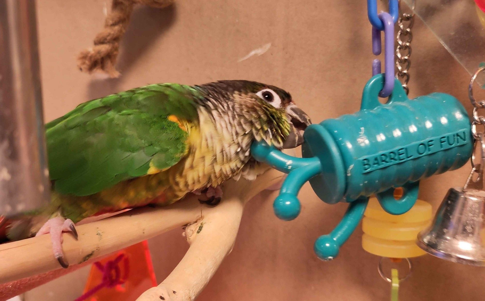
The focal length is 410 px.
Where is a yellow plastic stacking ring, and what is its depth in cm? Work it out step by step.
Location: (394, 230)
Edges: (362, 236), (430, 221)
Apparent size = √((430 - 362)² + (236 - 221)²) = 70 px
Real size ≈ 3.3 cm
Depth = focal length × real size / apparent size = 410 × 3.3 / 70 = 19.3 cm
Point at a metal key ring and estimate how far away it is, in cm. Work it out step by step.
Location: (389, 279)
Edges: (377, 270), (412, 270)
Apparent size = 412 - 377 = 35 px
Real size ≈ 1.8 cm
Depth = focal length × real size / apparent size = 410 × 1.8 / 35 = 21.1 cm
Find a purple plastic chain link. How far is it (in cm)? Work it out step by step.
Location: (386, 52)
Edges: (383, 12), (385, 96)
Apparent size = √((385 - 383)² + (96 - 12)²) = 84 px
Real size ≈ 3.6 cm
Depth = focal length × real size / apparent size = 410 × 3.6 / 84 = 17.6 cm
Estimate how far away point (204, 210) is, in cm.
21.3
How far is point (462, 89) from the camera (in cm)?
19.9
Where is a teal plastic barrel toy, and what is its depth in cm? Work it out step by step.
Location: (371, 155)
Edges: (274, 202), (466, 114)
Apparent size = √((466 - 274)² + (202 - 114)²) = 211 px
Real size ≈ 8.2 cm
Depth = focal length × real size / apparent size = 410 × 8.2 / 211 = 15.9 cm
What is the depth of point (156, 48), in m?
0.303
